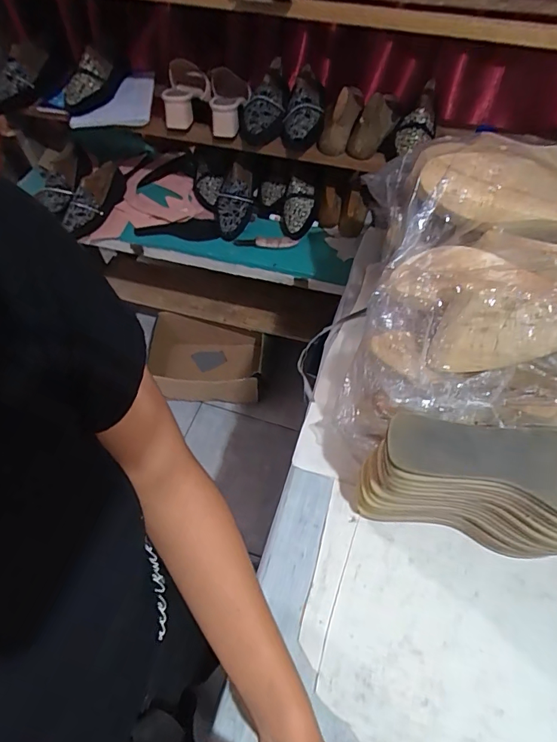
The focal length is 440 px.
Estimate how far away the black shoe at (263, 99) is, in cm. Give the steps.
Edges: (277, 57), (254, 147)
Actual size parallel to the image plane: about 19.7 cm
Size in pixels = sqrt((277 - 254)^2 + (147 - 57)^2) = 93 px
Distance from the camera = focal length * actual size / size in pixels = 440 * 19.7 / 93 = 93.2 cm
